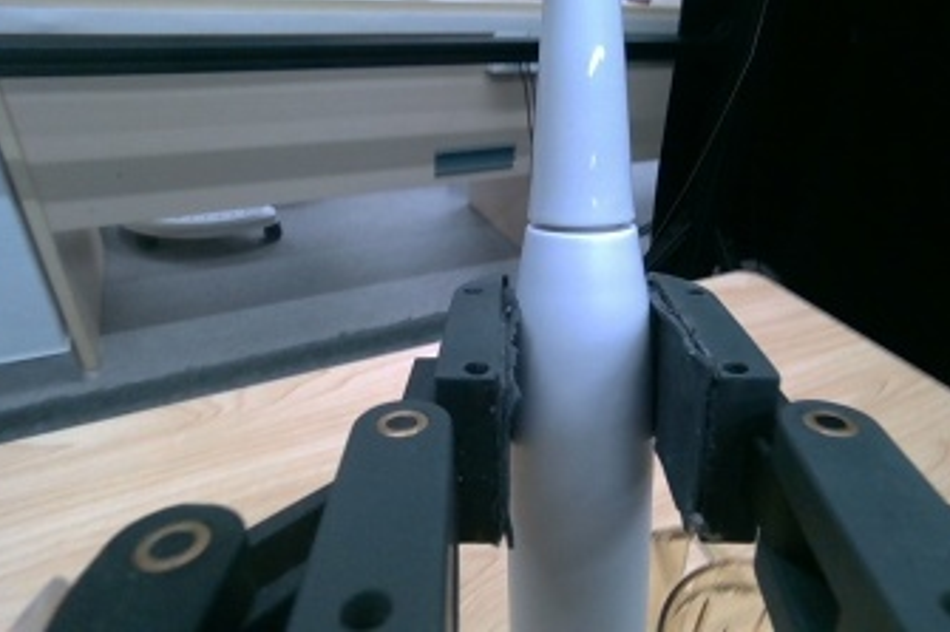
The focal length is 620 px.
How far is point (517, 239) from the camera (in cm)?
185.1
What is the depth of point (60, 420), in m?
1.178
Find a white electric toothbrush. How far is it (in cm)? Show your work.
Location: (582, 437)
Endpoints: (517, 291), (645, 291)
Size in pixels = 645 - 517 = 128 px
True size ≈ 2.0 cm
Depth = focal length * true size / size in pixels = 620 * 2.0 / 128 = 9.7 cm
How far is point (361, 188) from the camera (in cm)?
136.8
